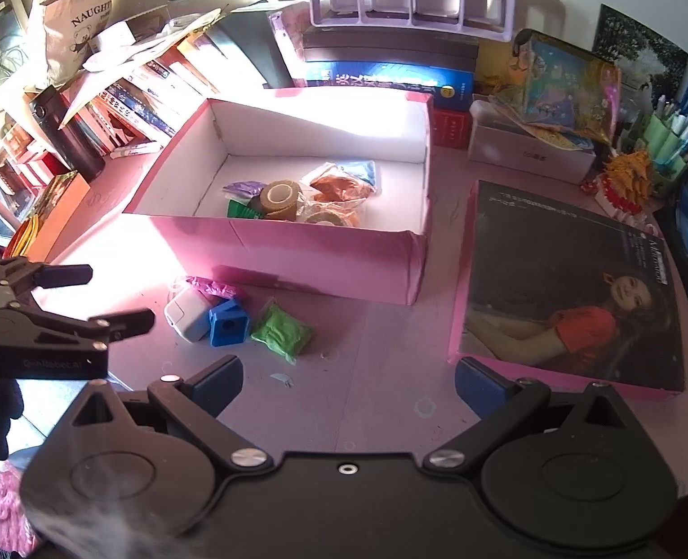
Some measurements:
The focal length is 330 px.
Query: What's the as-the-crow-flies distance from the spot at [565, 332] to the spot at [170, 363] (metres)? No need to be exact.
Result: 0.38m
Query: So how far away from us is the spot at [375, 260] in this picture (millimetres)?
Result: 252mm
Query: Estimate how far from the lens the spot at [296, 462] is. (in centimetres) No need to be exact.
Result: 6cm
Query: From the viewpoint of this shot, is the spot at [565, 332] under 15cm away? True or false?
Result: false
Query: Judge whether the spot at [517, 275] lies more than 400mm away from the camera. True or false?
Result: false
